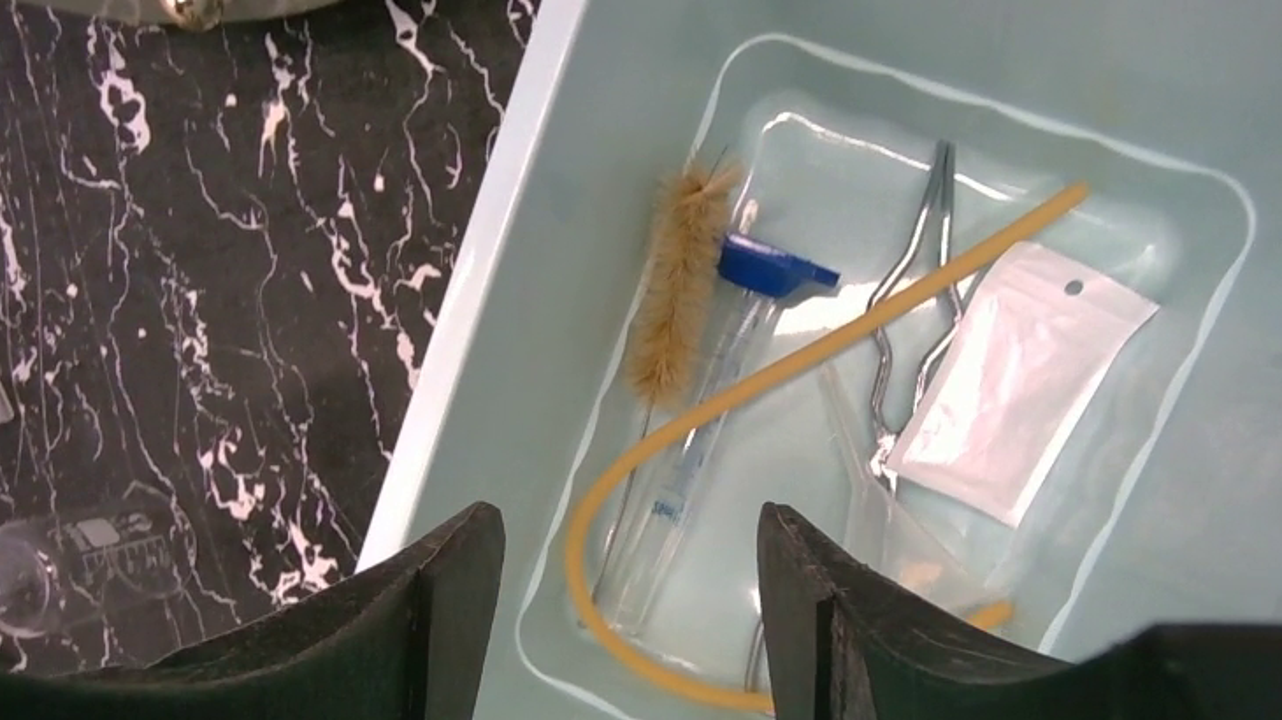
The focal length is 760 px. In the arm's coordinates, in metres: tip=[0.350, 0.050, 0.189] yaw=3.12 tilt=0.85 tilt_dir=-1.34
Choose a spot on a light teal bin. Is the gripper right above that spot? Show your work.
Light teal bin: pixel (1219, 109)
Going straight down, the gripper lands at: (750, 448)
Offset right in the image ≈ 0.138 m
Offset up in the image ≈ 0.101 m
Image right, in the arm's axes = (cos(yaw), sin(yaw)) = (cos(3.12), sin(3.12)) = (-1.000, 0.022)
Image up, in the arm's axes = (-sin(yaw), cos(yaw)) = (-0.022, -1.000)
Move = offset right × image right + offset up × image up = 0.138 × (-1.000, 0.022) + 0.101 × (-0.022, -1.000) = (-0.140, -0.098) m
Target = tip + move = (0.350, 0.050) + (-0.140, -0.098) = (0.210, -0.048) m
Distance to move = √((-0.140)² + (-0.098)²) = 0.171 m
Lined up (within 0.02 m)? 0.171 ≥ 0.02, so no
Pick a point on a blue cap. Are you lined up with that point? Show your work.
Blue cap: pixel (759, 267)
Going straight down, the gripper lands at: (750, 448)
Offset right in the image ≈ 0.009 m
Offset up in the image ≈ 0.067 m
Image right, in the arm's axes = (cos(yaw), sin(yaw)) = (cos(3.12), sin(3.12)) = (-1.000, 0.022)
Image up, in the arm's axes = (-sin(yaw), cos(yaw)) = (-0.022, -1.000)
Move = offset right × image right + offset up × image up = 0.009 × (-1.000, 0.022) + 0.067 × (-0.022, -1.000) = (-0.010, -0.067) m
Target = tip + move = (0.350, 0.050) + (-0.010, -0.067) = (0.340, -0.017) m
Distance to move = √((-0.010)² + (-0.067)²) = 0.068 m
Lined up (within 0.02 m)? 0.068 ≥ 0.02, so no
